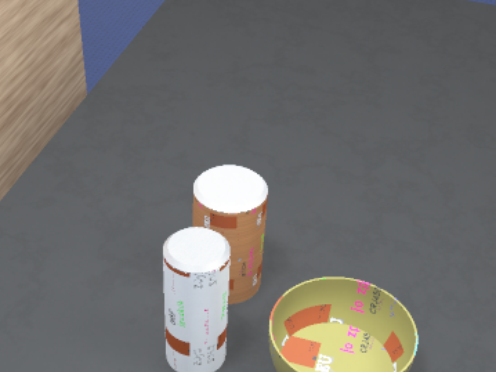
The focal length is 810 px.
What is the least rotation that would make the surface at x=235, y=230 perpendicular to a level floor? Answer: 0°
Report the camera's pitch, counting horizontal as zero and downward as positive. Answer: 38°
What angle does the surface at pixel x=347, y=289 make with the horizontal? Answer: 86°
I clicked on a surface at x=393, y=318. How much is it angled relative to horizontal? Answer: 82°
